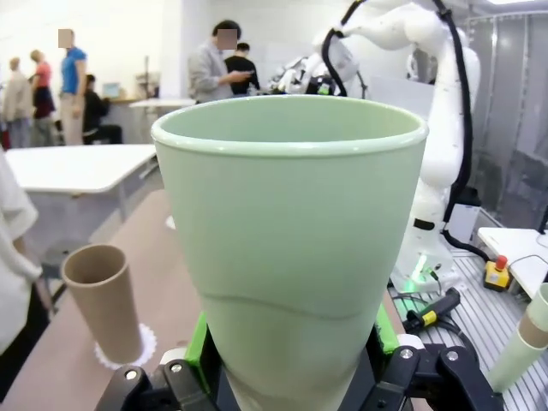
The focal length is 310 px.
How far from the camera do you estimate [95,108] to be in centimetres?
321.9

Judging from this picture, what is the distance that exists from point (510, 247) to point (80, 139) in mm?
3517

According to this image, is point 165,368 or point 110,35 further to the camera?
point 110,35

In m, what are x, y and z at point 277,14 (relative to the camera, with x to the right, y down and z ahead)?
(0.062, -2.960, 4.036)

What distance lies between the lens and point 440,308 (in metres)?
0.653

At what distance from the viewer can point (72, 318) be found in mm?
431

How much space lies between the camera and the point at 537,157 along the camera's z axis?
2.396 m

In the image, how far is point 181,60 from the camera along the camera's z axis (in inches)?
131.60

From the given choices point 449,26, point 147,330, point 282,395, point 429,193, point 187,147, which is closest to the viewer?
point 187,147

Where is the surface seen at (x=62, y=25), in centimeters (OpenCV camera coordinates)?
(-302.7, -266.2, 312.2)

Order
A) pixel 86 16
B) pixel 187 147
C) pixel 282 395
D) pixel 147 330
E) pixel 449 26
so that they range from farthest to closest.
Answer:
1. pixel 86 16
2. pixel 449 26
3. pixel 147 330
4. pixel 282 395
5. pixel 187 147

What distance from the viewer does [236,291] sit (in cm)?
7.6

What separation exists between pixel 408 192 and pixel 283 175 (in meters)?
0.033

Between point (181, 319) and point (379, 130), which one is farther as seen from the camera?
point (181, 319)

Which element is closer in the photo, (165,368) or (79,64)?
(165,368)

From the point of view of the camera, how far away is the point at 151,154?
1324 mm

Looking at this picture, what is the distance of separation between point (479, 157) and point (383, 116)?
430.2 cm

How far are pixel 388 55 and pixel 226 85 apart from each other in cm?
295.1

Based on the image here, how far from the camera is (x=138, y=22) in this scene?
11.530 ft

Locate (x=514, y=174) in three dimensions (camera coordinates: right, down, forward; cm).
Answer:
(274.5, -42.4, 279.1)

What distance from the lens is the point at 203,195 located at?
64 millimetres

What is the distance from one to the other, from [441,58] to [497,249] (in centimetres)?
66.0

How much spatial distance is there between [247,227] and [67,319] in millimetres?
533
